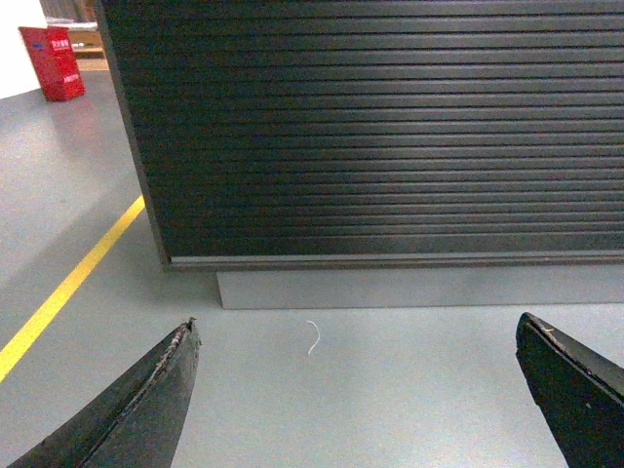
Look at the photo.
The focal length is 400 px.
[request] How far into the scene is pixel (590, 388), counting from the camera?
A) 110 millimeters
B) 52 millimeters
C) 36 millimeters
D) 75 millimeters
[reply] D
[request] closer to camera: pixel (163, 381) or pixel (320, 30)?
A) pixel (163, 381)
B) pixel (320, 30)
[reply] A
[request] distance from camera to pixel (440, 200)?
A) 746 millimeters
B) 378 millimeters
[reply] A
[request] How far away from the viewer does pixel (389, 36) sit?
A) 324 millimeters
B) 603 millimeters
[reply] B
